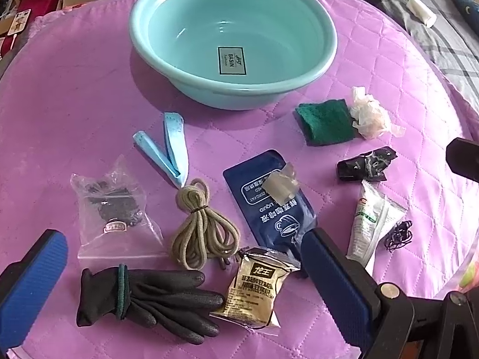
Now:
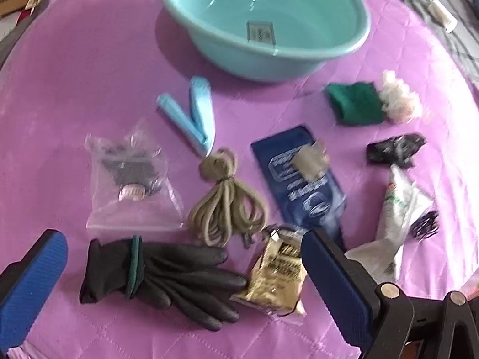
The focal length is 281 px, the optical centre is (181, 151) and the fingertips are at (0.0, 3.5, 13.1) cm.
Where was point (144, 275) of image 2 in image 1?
[131, 299]
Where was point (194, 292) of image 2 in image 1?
[177, 311]
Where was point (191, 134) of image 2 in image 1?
[166, 169]
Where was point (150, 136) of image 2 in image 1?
[129, 173]
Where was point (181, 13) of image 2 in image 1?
[148, 53]
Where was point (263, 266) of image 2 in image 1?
[237, 285]
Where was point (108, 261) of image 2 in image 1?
[99, 289]
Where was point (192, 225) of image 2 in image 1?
[171, 252]
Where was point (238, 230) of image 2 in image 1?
[213, 255]
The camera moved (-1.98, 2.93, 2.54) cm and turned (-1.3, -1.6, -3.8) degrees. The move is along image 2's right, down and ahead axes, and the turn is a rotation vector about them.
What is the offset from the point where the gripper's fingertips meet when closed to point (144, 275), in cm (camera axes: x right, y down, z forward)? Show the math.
Match in image 1: (131, 299)
Lens distortion: too large to triangulate
Estimated depth: about 22.5 cm
Right of the camera: about -3.2 cm
Down from the camera: about 10.7 cm
Offset = (right, down, depth) - fingertips = (-3.2, 10.7, 22.5) - (0.0, 3.5, 13.1) = (-3.2, 7.2, 9.4) cm
Between the fingers? no
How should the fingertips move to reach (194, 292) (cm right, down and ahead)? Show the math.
Match in image 1: (177, 311)
Lens distortion: too large to triangulate
Estimated depth: about 22.6 cm
Right of the camera: about 1.2 cm
Down from the camera: about 12.5 cm
Offset = (right, down, depth) - fingertips = (1.2, 12.5, 22.6) - (0.0, 3.5, 13.1) = (1.2, 9.0, 9.5) cm
Between the fingers? no
